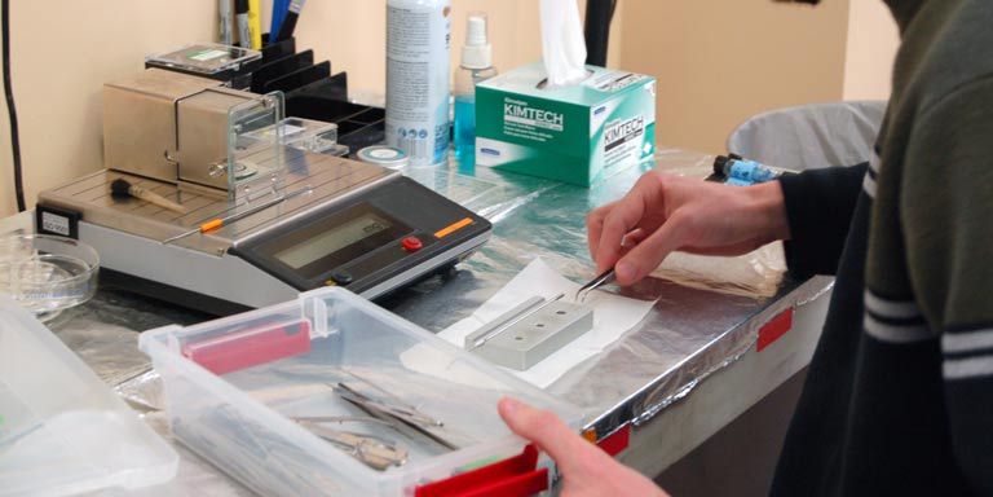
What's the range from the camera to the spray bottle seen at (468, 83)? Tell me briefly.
Estimated at 1.54m.
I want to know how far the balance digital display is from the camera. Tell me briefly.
That's 1.25m.
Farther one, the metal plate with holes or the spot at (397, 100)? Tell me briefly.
My answer is the spot at (397, 100).
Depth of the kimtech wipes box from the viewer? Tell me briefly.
I'd say 1.45m.
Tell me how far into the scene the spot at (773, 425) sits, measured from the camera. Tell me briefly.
About 1.49m from the camera.
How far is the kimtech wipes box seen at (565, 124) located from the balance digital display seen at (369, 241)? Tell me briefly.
Straight line: 0.26m.
